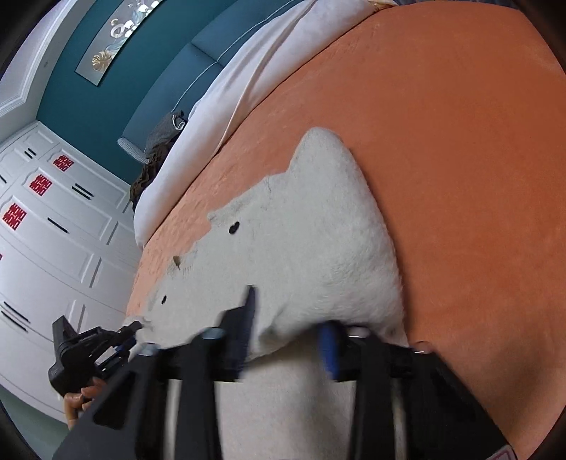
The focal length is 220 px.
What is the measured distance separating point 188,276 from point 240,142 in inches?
15.86

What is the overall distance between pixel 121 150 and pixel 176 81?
0.786 meters

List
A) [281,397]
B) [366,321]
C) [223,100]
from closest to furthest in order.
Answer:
[366,321], [281,397], [223,100]

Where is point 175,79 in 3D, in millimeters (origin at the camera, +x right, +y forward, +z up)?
(-789, 1110, 1129)

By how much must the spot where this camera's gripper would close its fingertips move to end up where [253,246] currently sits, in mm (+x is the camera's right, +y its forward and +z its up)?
(-34, 96, 28)

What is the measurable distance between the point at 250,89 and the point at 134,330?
2.557 ft

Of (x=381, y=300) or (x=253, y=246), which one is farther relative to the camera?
(x=253, y=246)

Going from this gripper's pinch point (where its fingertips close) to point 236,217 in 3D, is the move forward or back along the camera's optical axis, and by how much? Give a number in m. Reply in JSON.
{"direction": "forward", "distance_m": 0.157}

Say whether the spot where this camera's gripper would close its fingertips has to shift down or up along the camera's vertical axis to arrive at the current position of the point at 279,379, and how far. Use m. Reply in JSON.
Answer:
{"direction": "down", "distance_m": 0.065}

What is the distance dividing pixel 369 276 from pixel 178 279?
0.332 m

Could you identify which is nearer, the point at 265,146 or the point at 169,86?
the point at 265,146

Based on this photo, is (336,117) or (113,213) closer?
(336,117)

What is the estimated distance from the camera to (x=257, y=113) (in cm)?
61.6

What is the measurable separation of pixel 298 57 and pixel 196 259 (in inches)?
31.00

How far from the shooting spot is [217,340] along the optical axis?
7.3 cm

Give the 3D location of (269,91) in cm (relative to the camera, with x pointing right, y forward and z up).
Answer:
(-6.0, 65.4, 52.4)

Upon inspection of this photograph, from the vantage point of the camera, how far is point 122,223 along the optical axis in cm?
146.8

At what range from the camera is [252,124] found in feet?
1.890

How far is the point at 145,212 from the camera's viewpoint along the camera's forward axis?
83.4 centimetres

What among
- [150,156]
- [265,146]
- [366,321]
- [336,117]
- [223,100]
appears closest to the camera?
[366,321]

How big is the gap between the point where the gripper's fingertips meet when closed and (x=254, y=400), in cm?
9.2

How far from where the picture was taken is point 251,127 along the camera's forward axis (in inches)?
22.08

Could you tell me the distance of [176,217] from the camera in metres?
0.667

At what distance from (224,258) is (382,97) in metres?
0.298

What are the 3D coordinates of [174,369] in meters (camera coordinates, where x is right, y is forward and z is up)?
(-0.041, 0.063, -0.049)

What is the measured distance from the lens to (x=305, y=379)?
12.3 centimetres

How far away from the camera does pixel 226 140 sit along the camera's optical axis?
71.3cm
